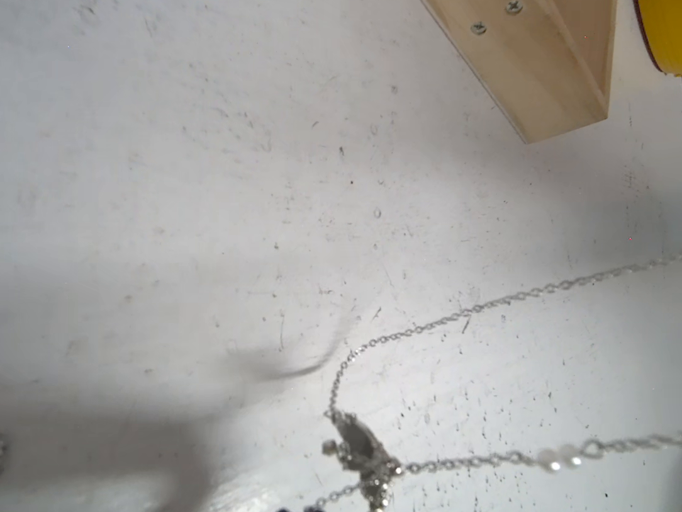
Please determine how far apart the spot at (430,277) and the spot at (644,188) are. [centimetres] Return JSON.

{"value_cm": 32.7}

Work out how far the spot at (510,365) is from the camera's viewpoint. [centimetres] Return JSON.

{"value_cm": 21.2}

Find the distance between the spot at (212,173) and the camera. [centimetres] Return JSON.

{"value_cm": 11.3}

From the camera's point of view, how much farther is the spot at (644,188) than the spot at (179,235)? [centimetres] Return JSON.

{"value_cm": 30.0}

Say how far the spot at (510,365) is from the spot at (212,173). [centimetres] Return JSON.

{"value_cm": 16.8}

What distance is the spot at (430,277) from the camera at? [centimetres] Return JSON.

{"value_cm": 17.5}

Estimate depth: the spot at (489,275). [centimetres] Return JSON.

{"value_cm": 20.8}

